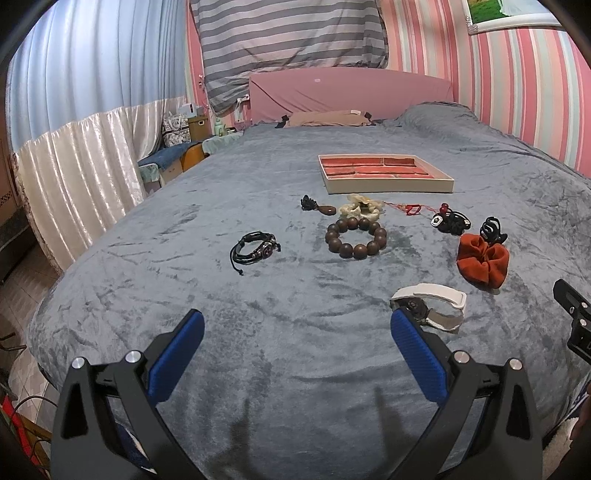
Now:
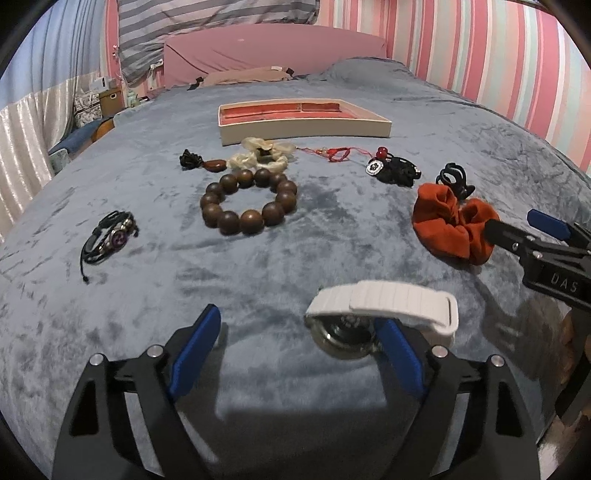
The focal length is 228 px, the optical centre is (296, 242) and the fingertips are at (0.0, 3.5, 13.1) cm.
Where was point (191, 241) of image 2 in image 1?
[321, 259]
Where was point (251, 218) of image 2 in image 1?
[361, 249]
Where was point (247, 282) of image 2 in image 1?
[358, 284]
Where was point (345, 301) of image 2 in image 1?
[410, 292]
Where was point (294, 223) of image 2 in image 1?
[384, 255]
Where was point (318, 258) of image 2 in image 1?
[397, 275]
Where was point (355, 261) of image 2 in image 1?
[418, 279]
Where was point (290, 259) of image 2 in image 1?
[382, 274]
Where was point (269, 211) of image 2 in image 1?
[371, 246]
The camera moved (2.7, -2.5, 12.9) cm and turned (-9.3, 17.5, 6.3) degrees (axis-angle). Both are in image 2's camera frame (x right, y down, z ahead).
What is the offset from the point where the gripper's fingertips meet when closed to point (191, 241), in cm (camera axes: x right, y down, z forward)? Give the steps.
Same point in image 1: (321, 259)
Lens distortion: too large to triangulate
Estimated depth: about 17.5 cm
Right of the camera: about -8.7 cm
Down from the camera: about 0.0 cm
Offset = (right, down, depth) - fingertips = (-8.7, 0.0, 17.5) - (0.0, 3.5, 13.1) = (-8.7, -3.5, 4.4) cm
Is that point where the fingertips would close? no
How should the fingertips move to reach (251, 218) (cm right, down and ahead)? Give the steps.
Same point in image 1: (361, 249)
Lens distortion: too large to triangulate
Estimated depth: about 17.8 cm
Right of the camera = (x - centre x) * depth / focal length = (251 - 296) * 17.8 / 228 = -3.5 cm
Down from the camera = (y - centre y) * depth / focal length = (218 - 242) * 17.8 / 228 = -1.9 cm
Offset = (right, down, depth) - fingertips = (-3.5, -1.9, 17.8) - (0.0, 3.5, 13.1) = (-3.5, -5.4, 4.7) cm
Is that point where the fingertips would close? no
